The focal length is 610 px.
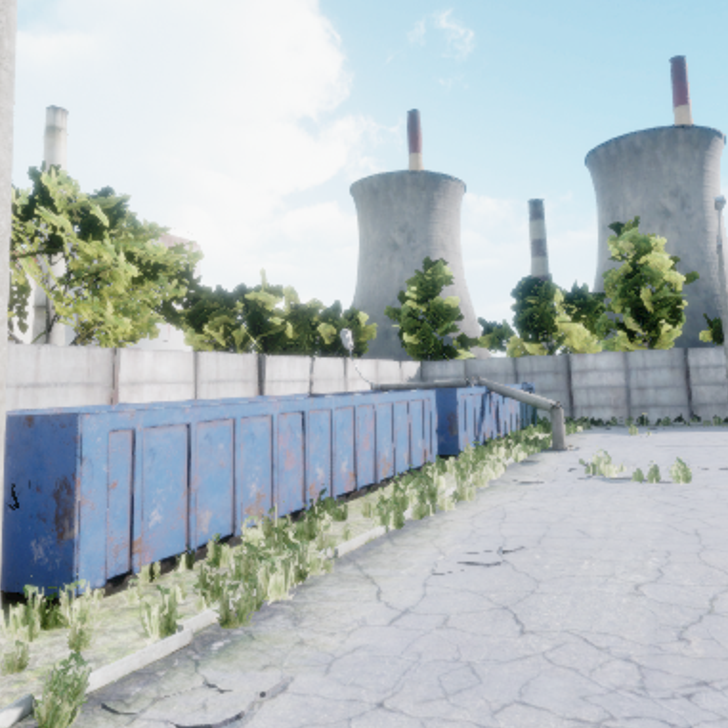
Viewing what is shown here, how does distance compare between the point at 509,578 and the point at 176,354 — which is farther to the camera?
the point at 176,354

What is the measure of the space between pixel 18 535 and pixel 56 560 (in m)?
0.72

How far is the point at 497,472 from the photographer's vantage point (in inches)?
631

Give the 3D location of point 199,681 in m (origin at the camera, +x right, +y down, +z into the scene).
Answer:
(-1.38, 2.74, 5.82)

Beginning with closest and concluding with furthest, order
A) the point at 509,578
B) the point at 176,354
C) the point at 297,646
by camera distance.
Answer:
the point at 297,646 < the point at 509,578 < the point at 176,354

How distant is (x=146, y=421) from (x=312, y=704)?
472cm

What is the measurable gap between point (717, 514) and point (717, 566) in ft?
10.4

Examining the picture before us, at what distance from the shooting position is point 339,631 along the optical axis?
21.9 ft

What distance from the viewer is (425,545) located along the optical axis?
978 centimetres

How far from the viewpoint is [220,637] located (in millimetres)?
6788

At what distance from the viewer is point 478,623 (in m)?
6.55

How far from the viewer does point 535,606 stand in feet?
22.6

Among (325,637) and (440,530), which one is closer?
(325,637)

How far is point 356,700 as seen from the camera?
206 inches

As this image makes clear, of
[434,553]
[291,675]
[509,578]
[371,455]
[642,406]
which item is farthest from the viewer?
[642,406]

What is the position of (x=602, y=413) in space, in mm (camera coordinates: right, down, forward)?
(12510, 2566, 30762)

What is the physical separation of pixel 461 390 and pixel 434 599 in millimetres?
12911

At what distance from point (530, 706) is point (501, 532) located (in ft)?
18.1

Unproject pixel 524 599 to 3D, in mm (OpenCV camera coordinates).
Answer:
(1899, 2699, 7147)

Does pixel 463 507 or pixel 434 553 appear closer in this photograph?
pixel 434 553

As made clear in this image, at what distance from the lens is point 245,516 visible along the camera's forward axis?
1055cm

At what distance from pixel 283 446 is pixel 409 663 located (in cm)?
616

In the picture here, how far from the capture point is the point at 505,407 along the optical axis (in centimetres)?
2465
